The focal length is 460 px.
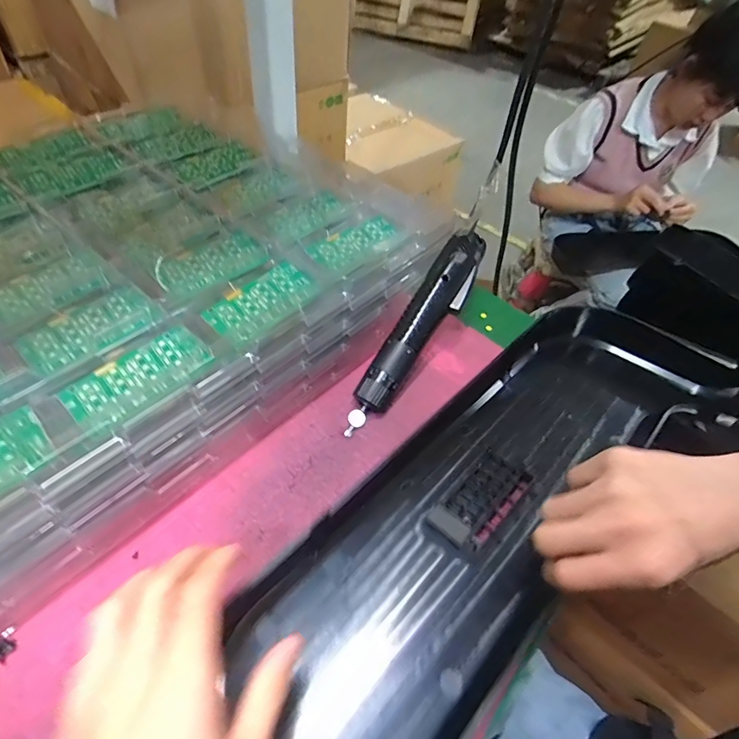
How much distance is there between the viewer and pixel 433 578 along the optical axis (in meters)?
0.315

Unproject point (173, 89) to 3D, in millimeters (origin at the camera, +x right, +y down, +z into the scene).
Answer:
(-388, -554, 903)

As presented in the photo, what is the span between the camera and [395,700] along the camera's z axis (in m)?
0.262

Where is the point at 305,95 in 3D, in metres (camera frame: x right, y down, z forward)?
(-0.174, -0.742, 1.234)

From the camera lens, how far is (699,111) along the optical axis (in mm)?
1078

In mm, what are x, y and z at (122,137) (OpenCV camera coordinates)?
(-292, -274, 539)

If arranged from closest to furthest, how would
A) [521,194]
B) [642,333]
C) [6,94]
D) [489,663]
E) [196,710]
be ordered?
[196,710] → [489,663] → [642,333] → [6,94] → [521,194]

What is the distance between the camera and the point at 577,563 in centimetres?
26.6

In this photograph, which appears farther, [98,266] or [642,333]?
[642,333]

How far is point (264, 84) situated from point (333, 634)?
59.7 centimetres

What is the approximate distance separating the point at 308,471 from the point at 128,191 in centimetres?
35.2

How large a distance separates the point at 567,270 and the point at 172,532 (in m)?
1.223

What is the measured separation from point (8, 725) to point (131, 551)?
0.345ft

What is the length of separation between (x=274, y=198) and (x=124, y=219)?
0.150 m

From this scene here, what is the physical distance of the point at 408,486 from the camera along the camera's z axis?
1.185 ft

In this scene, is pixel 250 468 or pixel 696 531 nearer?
pixel 696 531

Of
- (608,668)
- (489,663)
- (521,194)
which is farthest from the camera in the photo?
(521,194)

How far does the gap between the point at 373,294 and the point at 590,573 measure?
276 mm

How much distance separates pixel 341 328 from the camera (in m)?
0.411

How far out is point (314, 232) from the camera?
455 mm

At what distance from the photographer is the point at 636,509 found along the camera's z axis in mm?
263

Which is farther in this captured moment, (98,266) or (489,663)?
(98,266)

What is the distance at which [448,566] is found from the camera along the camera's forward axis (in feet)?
1.050
